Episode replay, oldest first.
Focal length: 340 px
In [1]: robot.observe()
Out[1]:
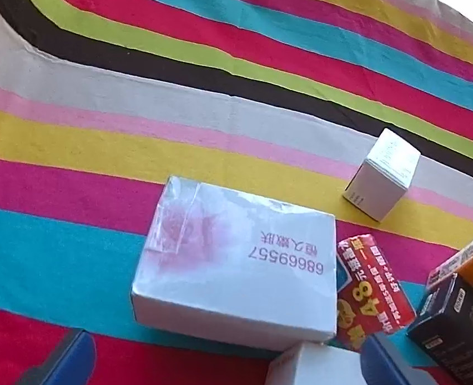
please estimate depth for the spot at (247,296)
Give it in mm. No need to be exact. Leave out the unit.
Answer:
134
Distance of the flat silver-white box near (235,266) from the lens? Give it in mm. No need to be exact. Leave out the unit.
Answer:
141
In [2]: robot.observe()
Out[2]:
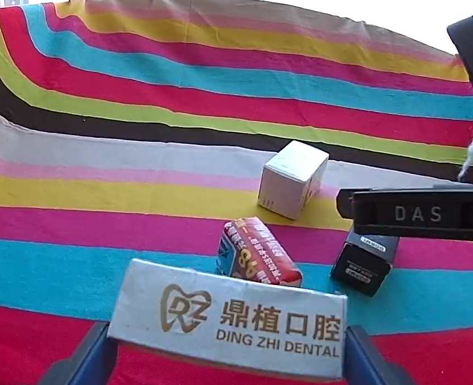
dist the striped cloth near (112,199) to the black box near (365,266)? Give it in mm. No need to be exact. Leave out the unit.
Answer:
218
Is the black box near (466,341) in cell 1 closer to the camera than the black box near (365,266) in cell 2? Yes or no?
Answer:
yes
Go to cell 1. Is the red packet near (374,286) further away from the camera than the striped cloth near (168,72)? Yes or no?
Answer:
no
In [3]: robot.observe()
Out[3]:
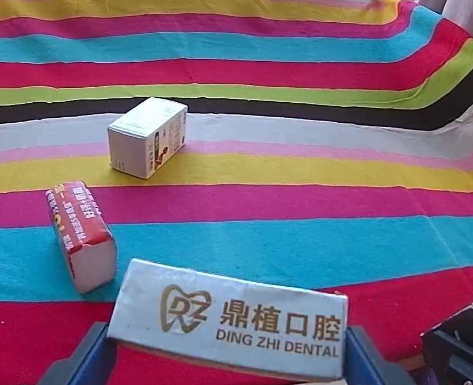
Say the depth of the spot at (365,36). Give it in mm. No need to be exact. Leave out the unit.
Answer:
553
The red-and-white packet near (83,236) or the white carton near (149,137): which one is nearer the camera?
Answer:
red-and-white packet
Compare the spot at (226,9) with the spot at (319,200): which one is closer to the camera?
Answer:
spot at (319,200)
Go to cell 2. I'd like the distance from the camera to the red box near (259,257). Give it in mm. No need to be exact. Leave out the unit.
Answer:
200
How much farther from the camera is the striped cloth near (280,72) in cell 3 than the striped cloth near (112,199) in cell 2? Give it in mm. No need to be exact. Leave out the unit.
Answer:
201
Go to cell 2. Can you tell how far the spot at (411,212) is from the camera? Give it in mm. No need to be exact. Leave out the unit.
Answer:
134
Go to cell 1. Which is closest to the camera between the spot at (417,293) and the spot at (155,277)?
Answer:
spot at (155,277)
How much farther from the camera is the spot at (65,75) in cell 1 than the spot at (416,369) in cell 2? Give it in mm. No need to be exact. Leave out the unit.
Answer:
87
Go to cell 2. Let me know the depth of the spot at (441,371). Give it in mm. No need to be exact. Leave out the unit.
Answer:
186
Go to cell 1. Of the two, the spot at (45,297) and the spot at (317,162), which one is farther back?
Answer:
spot at (317,162)
